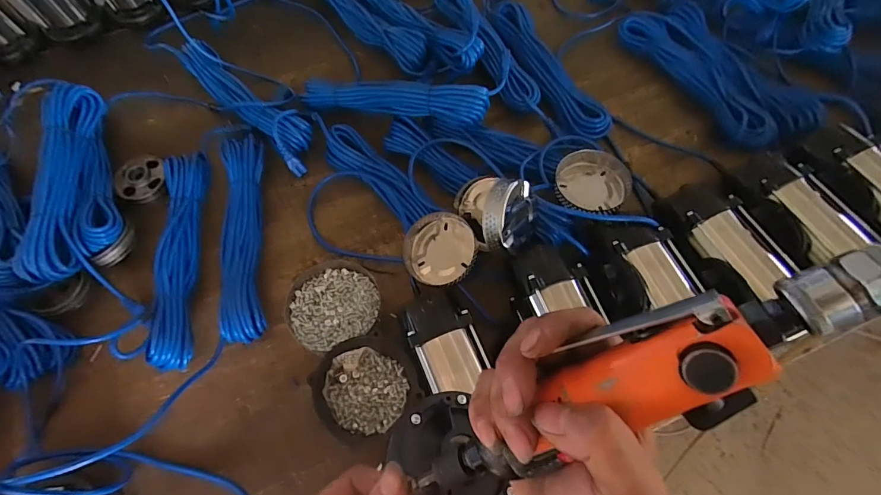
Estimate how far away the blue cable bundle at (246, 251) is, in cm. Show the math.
Endpoints: (244, 136), (242, 343)
Actual size ≈ 32.3 cm
Size in pixels = √((244 − 242)² + (343 − 136)²) = 207 px
Focal length ≈ 430 px
Depth = focal length × actual size / size in pixels = 430 × 32.3 / 207 = 67.1 cm
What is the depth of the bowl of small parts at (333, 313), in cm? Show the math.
Endpoints: (288, 325), (376, 283)
Actual size ≈ 14.4 cm
Size in pixels = √((376 − 288)² + (325 − 283)²) = 98 px
Depth = focal length × actual size / size in pixels = 430 × 14.4 / 98 = 63.2 cm
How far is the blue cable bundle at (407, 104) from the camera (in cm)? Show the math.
Endpoints: (302, 96), (489, 106)
Actual size ≈ 31.2 cm
Size in pixels = √((489 − 302)² + (106 − 96)²) = 187 px
Depth = focal length × actual size / size in pixels = 430 × 31.2 / 187 = 71.7 cm
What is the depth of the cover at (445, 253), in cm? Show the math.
Endpoints: (403, 249), (479, 249)
Actual size ≈ 11.0 cm
Size in pixels = 479 − 403 = 76 px
Depth = focal length × actual size / size in pixels = 430 × 11.0 / 76 = 62.2 cm
